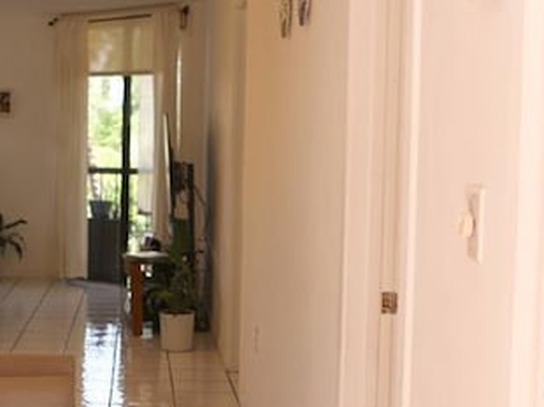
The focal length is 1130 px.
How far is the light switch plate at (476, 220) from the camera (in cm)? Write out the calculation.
Opposite edges: (475, 187), (474, 261)
Physical size ≈ 12.2 cm
Size in pixels = √((475 - 474)² + (261 - 187)²) = 74 px
Distance = focal length · physical size / size in pixels = 1130 · 12.2 / 74 = 186.3 cm
